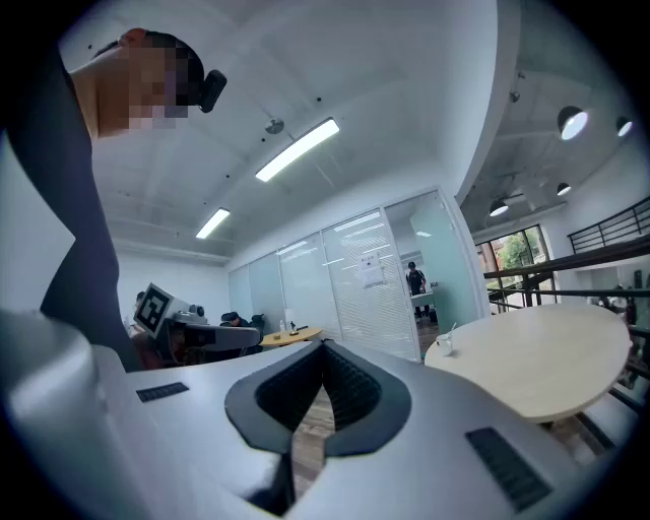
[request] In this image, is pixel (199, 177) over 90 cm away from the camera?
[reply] yep
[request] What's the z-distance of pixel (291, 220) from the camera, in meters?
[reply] 3.058 m
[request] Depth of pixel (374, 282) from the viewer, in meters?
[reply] 2.175 m
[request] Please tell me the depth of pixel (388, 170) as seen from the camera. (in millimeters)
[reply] 2197 mm
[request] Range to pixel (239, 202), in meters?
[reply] 3.118 m
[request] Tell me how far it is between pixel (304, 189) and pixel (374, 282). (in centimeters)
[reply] 231.1 cm
